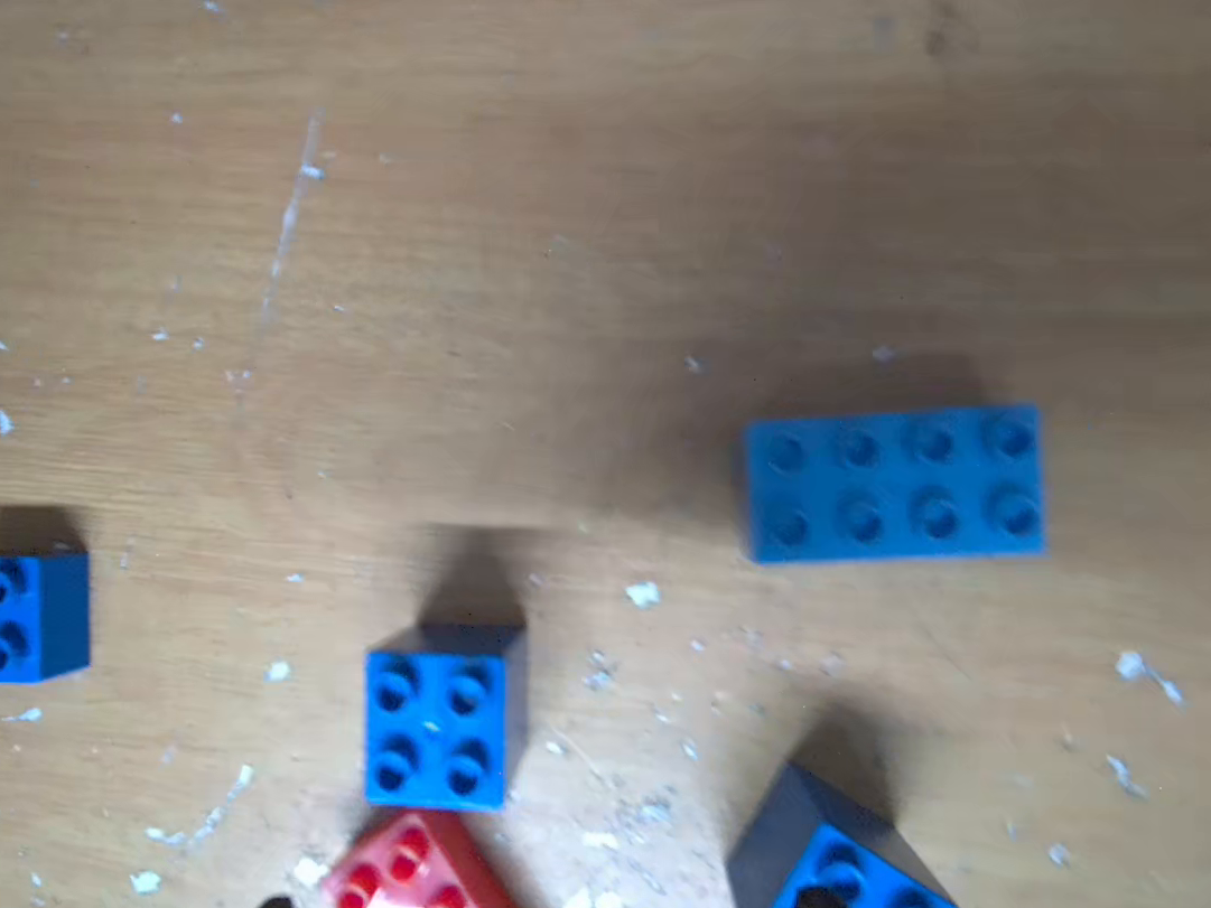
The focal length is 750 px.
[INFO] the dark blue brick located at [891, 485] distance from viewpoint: 17.0 cm
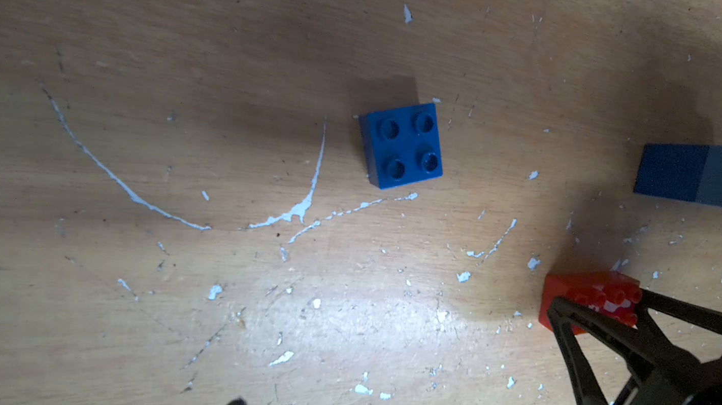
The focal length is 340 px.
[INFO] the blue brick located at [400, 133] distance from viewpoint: 14.9 cm
